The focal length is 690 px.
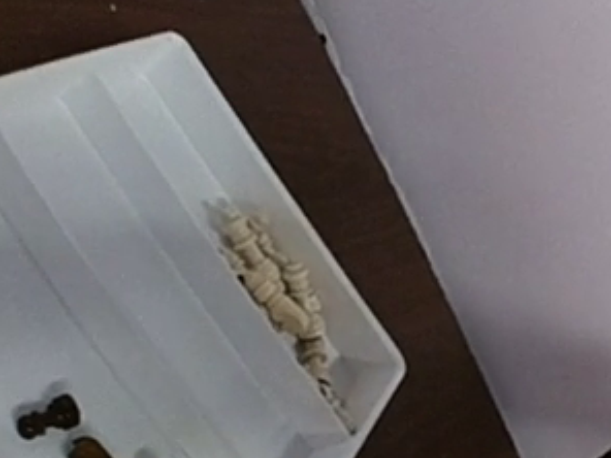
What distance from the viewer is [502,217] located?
2.164 feet

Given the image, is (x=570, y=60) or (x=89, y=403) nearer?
(x=89, y=403)

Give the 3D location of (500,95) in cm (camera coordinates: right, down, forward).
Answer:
(18.8, -13.2, 65.3)

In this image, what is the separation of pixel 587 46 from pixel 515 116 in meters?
0.099

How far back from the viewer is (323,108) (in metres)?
0.625

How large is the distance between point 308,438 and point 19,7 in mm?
320

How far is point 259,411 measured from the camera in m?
0.388

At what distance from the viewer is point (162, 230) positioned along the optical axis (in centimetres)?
38.7

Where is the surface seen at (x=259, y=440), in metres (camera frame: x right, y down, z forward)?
(-0.027, 0.118, 0.377)

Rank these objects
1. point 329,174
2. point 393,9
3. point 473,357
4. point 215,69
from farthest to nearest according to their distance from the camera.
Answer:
point 393,9
point 473,357
point 329,174
point 215,69

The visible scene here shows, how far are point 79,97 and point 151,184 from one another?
6.4cm

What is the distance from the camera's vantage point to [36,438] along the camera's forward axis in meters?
0.281

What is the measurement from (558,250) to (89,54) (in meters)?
0.459

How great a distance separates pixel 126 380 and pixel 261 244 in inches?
5.56

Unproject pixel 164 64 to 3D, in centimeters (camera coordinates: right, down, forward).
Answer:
(-9.3, -10.8, 44.2)

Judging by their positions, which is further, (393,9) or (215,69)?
(393,9)

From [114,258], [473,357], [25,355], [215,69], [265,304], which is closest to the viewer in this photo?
[25,355]

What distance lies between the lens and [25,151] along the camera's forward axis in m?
0.342

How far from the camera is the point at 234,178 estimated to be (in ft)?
1.484

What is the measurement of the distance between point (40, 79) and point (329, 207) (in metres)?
0.274

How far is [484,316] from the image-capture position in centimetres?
67.8

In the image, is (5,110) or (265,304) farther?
(265,304)

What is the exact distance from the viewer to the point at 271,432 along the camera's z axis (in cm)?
38.7
